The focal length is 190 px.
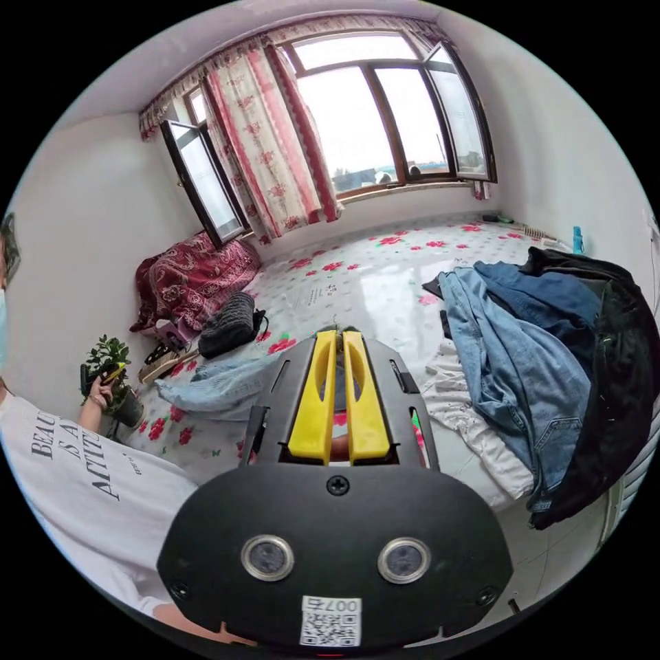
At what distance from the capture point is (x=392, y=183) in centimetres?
157.8

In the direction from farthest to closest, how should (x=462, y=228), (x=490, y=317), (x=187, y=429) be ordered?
(x=462, y=228)
(x=187, y=429)
(x=490, y=317)

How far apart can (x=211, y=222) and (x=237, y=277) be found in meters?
0.588

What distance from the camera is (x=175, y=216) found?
1.453 m

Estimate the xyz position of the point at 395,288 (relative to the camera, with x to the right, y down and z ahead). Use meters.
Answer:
(0.317, -0.238, 0.908)

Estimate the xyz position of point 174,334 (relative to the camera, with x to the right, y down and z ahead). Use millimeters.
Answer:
(-1148, -15, 1139)

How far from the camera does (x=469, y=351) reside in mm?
477

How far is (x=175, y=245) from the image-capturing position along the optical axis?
1289mm

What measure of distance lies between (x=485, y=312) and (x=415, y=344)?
261 millimetres

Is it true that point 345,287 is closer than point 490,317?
No

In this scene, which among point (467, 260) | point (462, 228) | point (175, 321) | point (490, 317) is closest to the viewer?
point (490, 317)

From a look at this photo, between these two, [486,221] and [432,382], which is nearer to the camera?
[432,382]

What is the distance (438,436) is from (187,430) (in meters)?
0.891

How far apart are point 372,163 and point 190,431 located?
2.578m

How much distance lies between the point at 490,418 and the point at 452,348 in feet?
0.798

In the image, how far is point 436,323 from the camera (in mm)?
654

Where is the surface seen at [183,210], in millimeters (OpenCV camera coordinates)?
(-1703, -1453, 1541)

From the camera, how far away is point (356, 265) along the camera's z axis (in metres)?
1.257

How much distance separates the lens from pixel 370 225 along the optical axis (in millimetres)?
1737

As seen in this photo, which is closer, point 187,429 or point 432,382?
point 432,382

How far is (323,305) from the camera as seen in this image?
3.236 ft

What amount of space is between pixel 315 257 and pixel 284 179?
853mm

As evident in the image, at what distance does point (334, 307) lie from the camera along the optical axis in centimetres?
94.2
